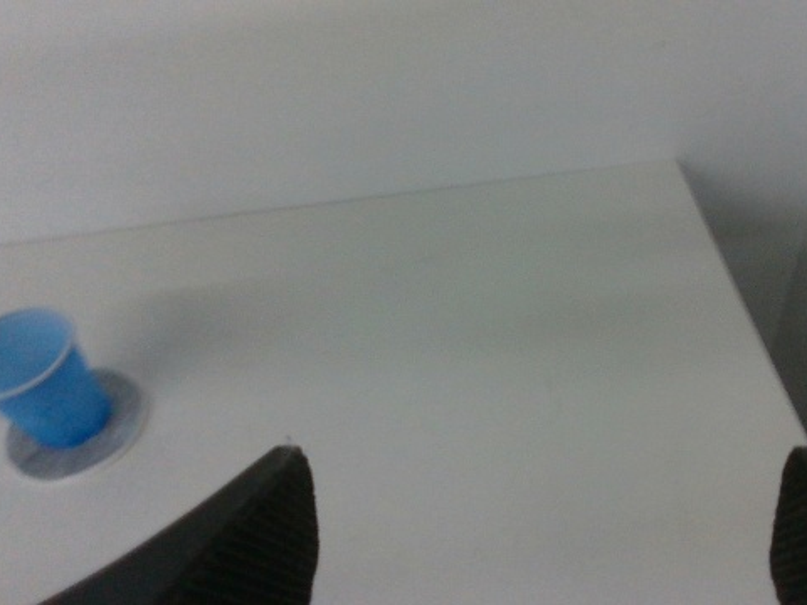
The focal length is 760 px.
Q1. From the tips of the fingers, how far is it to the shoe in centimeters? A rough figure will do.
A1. not found

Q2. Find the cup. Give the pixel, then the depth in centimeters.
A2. [36, 378], 46 cm

